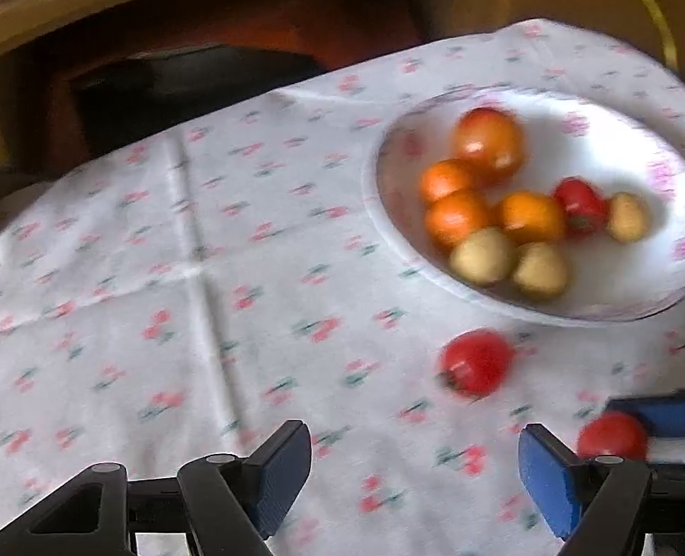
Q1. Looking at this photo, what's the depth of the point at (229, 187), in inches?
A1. 11.7 in

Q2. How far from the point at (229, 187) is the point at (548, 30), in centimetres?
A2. 27.2 cm

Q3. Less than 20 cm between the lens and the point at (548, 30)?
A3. no

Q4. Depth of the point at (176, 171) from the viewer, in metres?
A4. 0.312 m

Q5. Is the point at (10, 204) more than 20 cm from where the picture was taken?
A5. yes

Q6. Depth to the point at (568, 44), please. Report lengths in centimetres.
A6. 36.0 cm

